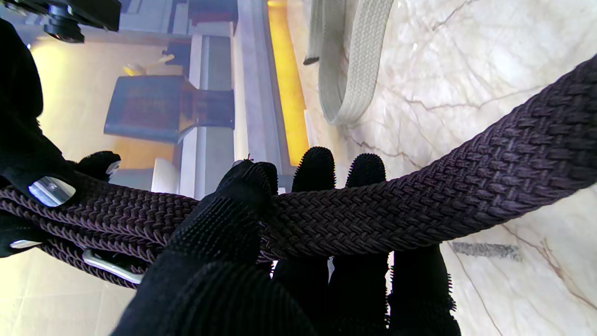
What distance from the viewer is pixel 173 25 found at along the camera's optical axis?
26.66 inches

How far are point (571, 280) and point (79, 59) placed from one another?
826 mm

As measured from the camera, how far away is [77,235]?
4.79 inches

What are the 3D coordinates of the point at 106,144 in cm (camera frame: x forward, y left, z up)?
(48.0, 35.1, 6.1)

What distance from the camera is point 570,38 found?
111 millimetres

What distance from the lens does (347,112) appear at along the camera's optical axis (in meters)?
0.31

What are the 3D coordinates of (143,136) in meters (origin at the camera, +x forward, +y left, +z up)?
(0.504, 0.294, 0.080)

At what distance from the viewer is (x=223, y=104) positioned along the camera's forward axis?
0.58 m

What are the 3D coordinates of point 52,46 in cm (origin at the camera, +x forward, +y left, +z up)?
(57.5, 55.2, 29.9)

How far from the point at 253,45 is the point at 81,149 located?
472 millimetres

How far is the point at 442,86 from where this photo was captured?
18.9 centimetres

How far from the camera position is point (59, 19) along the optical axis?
0.13 meters

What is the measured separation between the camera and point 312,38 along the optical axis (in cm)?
41.4

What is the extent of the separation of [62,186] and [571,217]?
24.1cm

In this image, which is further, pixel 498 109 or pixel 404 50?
pixel 404 50

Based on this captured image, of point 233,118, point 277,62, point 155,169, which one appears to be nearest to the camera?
point 155,169

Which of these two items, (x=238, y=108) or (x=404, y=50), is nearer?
(x=404, y=50)

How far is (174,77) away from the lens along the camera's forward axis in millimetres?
590

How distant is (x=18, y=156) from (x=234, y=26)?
0.72 m

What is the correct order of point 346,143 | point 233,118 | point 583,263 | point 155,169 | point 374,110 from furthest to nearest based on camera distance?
point 233,118 → point 155,169 → point 346,143 → point 374,110 → point 583,263

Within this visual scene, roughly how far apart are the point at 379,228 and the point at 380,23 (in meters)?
0.24

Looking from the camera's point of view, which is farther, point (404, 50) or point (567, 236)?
point (404, 50)

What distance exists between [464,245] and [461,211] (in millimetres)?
122
